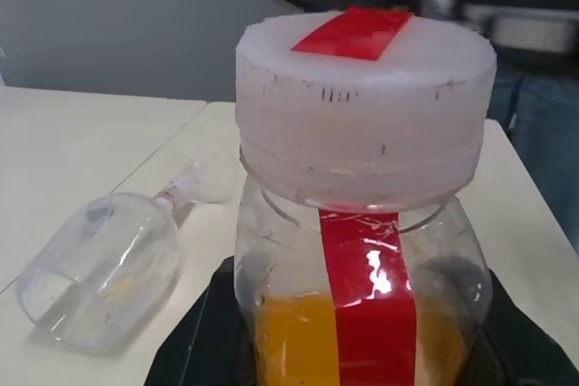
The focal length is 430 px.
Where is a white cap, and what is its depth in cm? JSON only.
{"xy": [343, 134], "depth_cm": 5.5}
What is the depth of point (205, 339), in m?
0.065
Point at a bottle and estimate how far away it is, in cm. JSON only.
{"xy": [362, 286], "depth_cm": 5.9}
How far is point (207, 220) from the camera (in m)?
0.333
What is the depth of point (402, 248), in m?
0.062
